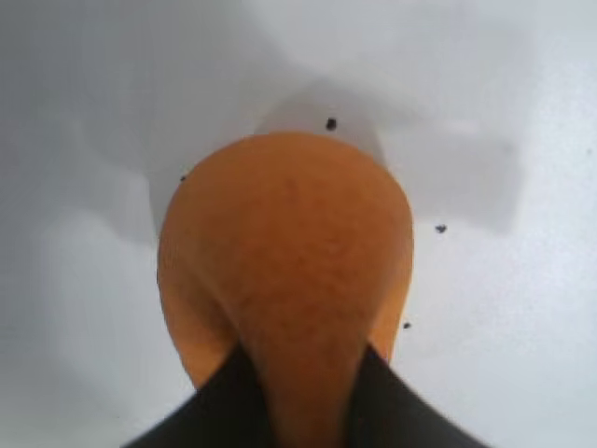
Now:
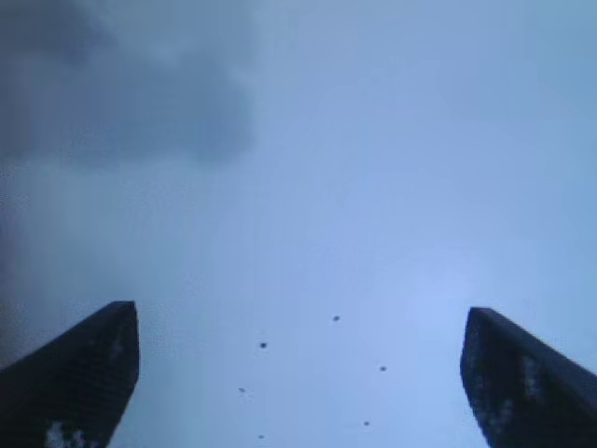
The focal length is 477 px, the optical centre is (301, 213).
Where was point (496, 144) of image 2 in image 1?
out of view
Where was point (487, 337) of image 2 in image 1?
on the gripper
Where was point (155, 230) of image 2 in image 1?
out of view
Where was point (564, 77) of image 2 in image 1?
out of view
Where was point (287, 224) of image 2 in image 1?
out of view
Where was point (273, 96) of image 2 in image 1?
out of view
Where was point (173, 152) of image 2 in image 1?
out of view
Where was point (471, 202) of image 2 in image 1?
out of view
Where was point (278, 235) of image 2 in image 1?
out of view
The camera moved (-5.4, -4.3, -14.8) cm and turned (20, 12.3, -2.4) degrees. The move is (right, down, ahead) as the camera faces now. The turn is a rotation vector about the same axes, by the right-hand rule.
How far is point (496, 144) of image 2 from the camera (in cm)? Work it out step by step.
Same point in image 1: out of view, so can't triangulate
Depth by eye: about 29.6 cm
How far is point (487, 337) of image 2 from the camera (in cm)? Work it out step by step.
Same point in image 1: it moves with the camera, so can't triangulate
Depth by eye: about 10.7 cm
